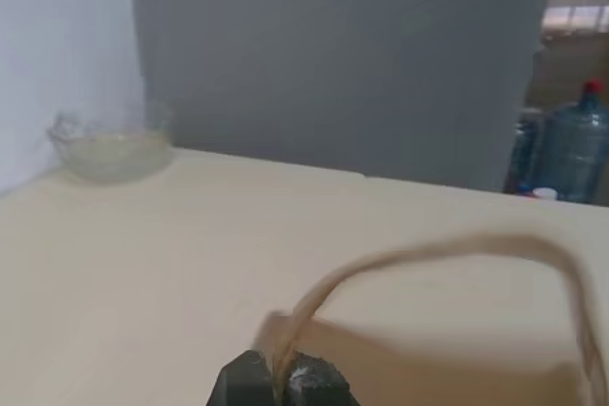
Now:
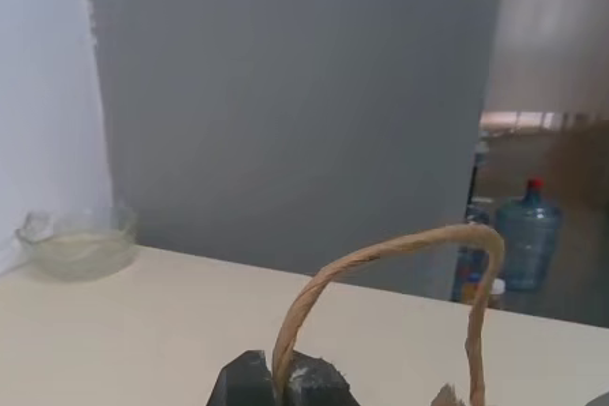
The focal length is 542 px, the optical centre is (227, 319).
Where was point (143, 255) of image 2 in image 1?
[180, 157]
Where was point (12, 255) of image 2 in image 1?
[45, 156]
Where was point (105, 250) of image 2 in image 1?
[140, 150]
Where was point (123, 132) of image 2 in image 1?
[154, 23]
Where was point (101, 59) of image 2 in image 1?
out of view
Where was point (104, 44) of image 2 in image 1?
out of view
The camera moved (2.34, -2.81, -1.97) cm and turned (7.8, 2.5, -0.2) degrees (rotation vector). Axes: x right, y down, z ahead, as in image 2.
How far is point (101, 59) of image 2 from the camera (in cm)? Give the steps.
In image 1: out of view, so can't triangulate
Depth ≈ 79.3 cm
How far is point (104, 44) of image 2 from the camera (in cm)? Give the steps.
In image 1: out of view, so can't triangulate
Depth ≈ 78.4 cm
